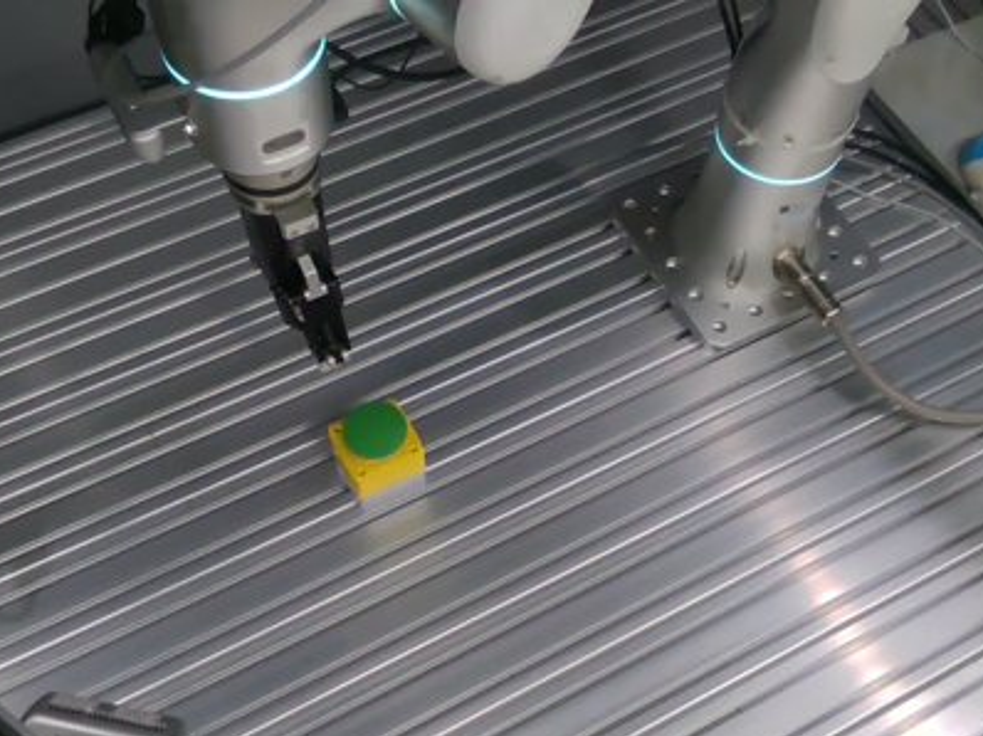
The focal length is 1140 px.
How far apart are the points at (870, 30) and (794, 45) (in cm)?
6.2
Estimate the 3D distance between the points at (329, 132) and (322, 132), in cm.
1.1
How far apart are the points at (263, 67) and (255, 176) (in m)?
0.093
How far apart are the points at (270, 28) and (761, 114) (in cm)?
53.4
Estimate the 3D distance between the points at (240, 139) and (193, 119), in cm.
3.3
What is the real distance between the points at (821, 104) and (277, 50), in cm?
53.6
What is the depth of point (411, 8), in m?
0.651
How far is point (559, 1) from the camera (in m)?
0.631
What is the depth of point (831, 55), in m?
0.938
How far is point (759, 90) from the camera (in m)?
1.010
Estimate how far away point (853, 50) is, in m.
0.937
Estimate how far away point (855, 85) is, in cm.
98.8
